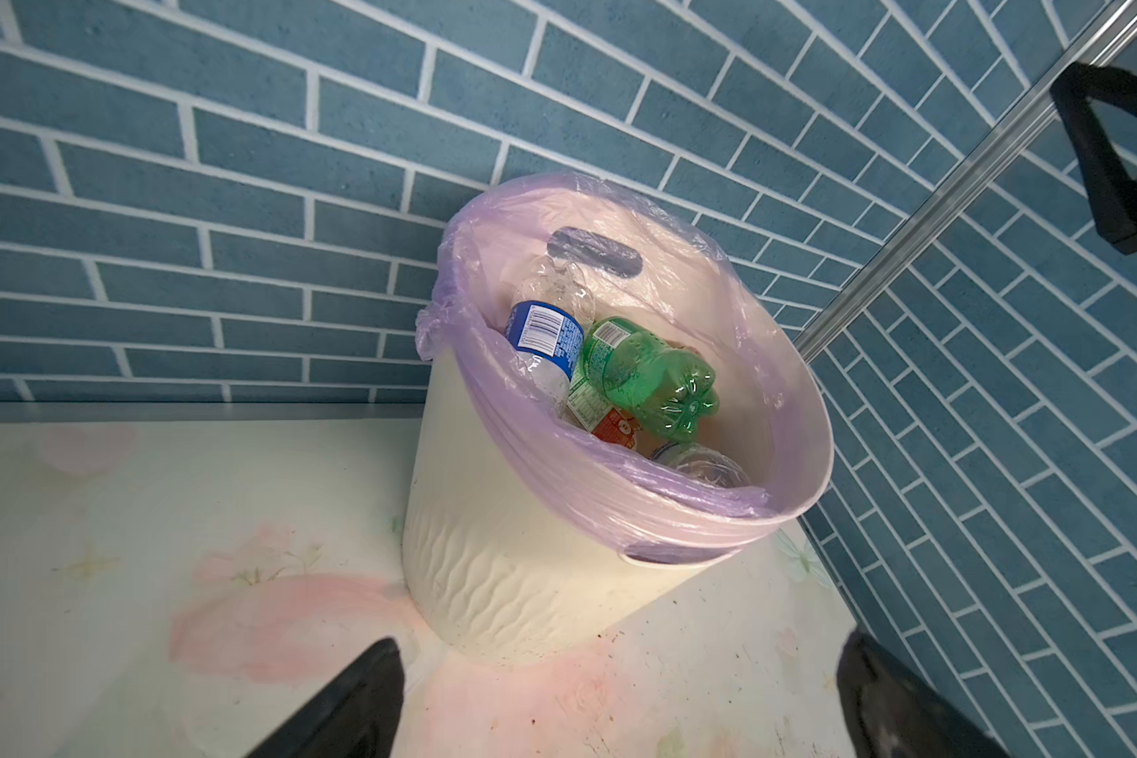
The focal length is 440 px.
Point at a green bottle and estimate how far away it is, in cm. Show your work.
Pixel: (655, 378)
Edge pixels: (632, 413), (666, 344)
Size in the image = √((666 − 632)² + (413 − 344)²) = 77 px
Real size ≈ 5.7 cm
Distance = focal length × real size ÷ size in the image = 440 × 5.7 ÷ 77 = 32.6 cm
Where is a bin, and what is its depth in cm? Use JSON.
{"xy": [553, 530], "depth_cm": 21.4}
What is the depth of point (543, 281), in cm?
36.9
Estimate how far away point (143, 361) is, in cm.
37.8
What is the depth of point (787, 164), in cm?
47.6
